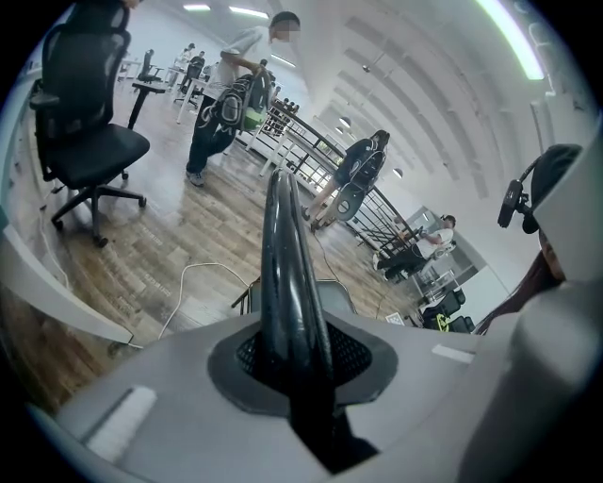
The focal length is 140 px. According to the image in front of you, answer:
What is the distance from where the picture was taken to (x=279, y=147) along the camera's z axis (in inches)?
68.33

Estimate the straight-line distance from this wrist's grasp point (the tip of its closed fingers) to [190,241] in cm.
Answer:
98.3

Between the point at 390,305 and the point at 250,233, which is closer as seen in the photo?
the point at 250,233

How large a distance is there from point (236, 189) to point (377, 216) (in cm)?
286.2

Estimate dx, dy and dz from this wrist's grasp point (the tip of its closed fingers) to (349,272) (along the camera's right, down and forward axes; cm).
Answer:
(64.1, 40.8, 170.6)

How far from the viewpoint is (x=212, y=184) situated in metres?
1.227

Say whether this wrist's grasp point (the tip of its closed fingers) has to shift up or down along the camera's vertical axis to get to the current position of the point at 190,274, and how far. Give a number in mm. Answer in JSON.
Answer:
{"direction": "down", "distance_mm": 157}

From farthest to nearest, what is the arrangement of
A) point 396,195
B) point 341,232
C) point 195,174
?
point 396,195, point 341,232, point 195,174

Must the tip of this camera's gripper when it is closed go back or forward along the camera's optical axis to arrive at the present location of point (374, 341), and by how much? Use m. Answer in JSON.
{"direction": "back", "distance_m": 0.050}

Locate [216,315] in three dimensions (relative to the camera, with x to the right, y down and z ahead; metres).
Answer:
(-0.448, 0.414, 0.634)

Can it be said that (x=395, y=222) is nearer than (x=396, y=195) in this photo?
Yes

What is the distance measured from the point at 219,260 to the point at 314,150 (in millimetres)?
1727

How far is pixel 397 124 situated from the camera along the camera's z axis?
375.0 centimetres

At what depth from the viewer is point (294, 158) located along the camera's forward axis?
264.2cm

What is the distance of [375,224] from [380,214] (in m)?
0.269

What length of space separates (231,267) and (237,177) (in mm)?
1196

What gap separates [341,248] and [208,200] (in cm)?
183.0

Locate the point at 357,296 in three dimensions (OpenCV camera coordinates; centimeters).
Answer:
(68.7, 71.2, 157.4)

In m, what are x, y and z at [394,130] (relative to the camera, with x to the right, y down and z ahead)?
(3.587, -4.104, 4.075)

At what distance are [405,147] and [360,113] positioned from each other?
222.7cm

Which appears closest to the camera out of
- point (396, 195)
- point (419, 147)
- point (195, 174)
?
point (195, 174)

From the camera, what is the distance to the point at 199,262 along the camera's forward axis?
0.746m

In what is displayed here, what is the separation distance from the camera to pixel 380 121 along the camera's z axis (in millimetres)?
4163

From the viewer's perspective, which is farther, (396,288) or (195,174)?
(396,288)

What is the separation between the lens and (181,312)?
0.527m

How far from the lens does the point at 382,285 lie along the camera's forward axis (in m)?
2.255

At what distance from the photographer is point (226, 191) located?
1304mm
